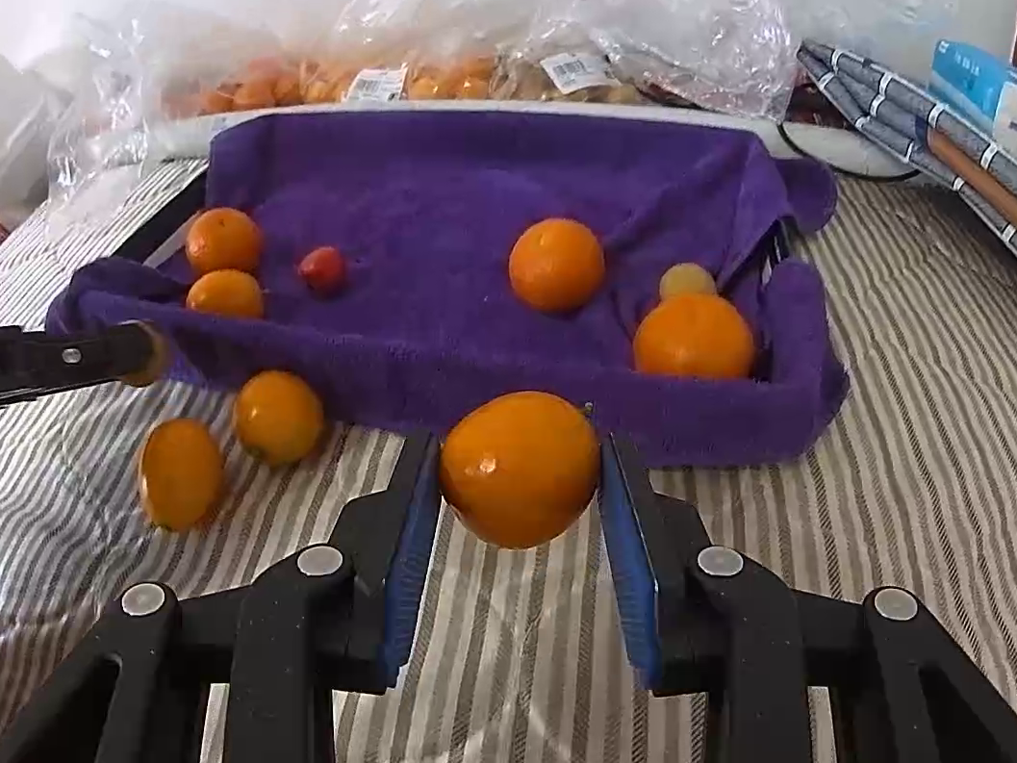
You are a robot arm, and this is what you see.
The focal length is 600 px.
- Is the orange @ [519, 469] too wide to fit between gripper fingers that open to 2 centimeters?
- yes
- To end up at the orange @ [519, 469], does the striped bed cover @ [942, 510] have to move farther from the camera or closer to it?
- closer
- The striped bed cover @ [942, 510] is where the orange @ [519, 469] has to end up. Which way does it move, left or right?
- right
